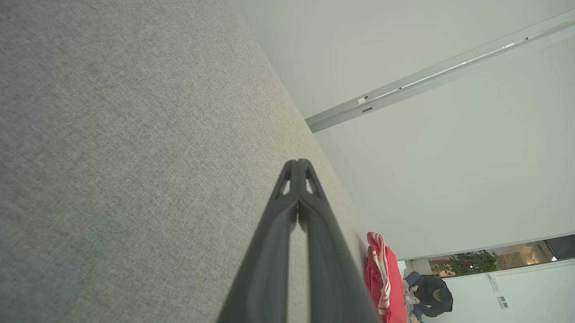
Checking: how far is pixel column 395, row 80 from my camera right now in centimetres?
It's about 70.0 cm away.
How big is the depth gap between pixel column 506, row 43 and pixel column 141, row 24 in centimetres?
38.2 cm more distance.
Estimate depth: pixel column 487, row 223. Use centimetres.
Depth: 99.1 cm.
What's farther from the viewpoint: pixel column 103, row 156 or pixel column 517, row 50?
Pixel column 517, row 50 sits farther back.
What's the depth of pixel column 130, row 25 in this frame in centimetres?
Roughly 17.7 cm from the viewpoint.
